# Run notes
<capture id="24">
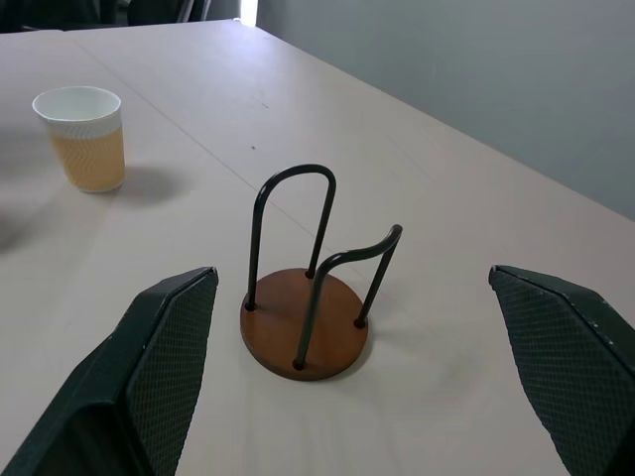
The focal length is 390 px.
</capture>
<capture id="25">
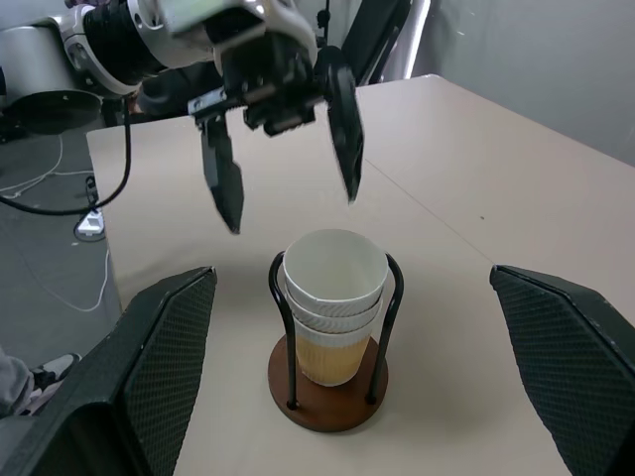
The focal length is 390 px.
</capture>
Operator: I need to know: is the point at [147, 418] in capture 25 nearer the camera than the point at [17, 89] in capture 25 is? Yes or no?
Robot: Yes
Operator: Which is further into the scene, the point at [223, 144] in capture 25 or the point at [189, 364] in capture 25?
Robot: The point at [223, 144] in capture 25 is farther.
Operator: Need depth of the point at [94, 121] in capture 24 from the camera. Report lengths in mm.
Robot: Estimated at 344 mm.
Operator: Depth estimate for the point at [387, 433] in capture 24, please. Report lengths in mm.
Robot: Looks like 256 mm.
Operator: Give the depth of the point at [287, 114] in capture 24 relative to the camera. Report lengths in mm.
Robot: The point at [287, 114] in capture 24 sits about 592 mm away.
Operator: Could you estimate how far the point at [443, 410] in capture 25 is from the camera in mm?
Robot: It's roughly 308 mm from the lens.
